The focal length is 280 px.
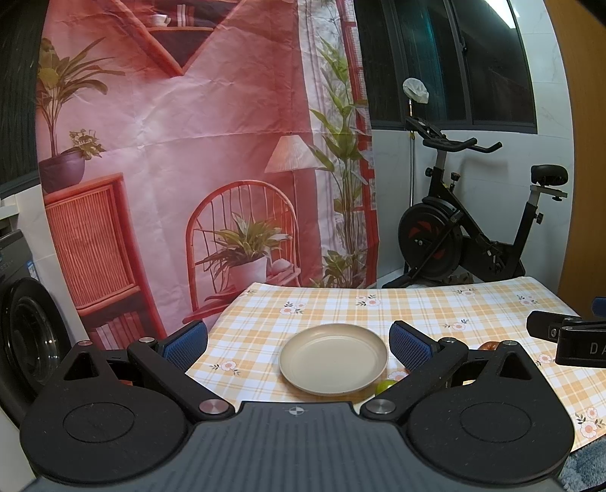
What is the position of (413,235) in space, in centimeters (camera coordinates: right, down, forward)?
(72.6, -13.1, 166.4)

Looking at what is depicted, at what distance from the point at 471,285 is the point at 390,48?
6.343 feet

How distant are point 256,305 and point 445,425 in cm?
70.9

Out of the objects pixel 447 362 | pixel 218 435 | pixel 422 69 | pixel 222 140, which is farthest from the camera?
pixel 422 69

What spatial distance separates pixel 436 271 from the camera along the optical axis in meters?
1.581

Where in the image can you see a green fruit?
(384,386)

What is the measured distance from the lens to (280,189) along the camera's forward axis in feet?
2.989

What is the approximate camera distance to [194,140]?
0.680 m

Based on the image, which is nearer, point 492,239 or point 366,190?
point 366,190

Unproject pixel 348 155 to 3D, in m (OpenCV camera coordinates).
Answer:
(0.213, -0.416, 1.104)

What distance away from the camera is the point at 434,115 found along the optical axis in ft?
5.541

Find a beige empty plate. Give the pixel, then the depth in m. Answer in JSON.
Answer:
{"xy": [334, 358], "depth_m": 0.507}

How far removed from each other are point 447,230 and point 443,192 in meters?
0.211

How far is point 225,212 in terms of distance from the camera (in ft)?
2.606

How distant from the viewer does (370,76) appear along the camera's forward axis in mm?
1662

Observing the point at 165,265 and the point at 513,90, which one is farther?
the point at 513,90

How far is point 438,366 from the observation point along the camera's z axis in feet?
0.248

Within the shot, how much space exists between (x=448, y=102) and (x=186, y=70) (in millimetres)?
1781

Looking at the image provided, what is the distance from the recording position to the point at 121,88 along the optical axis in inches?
19.88
